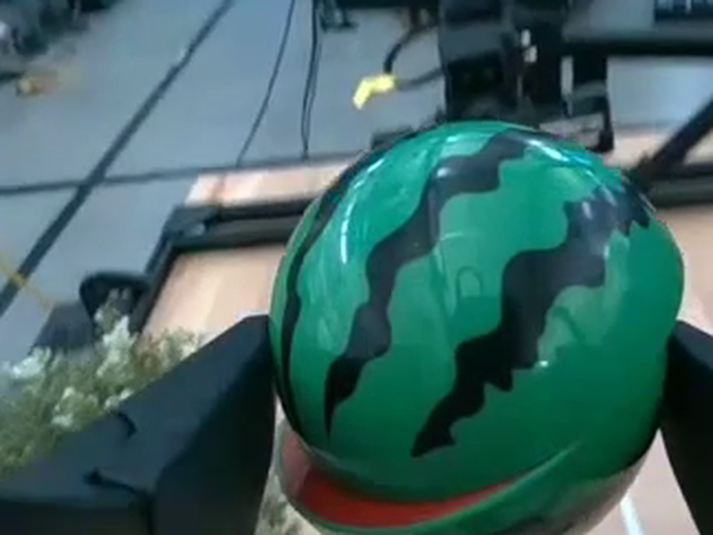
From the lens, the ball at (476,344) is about 8.5 cm away.
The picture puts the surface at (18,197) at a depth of 282.8 cm.
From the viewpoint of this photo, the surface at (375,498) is 9.5 cm away.
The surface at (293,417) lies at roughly 9.7 cm from the camera.
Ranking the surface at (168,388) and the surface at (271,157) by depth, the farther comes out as the surface at (271,157).
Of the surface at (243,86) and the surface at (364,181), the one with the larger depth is the surface at (243,86).
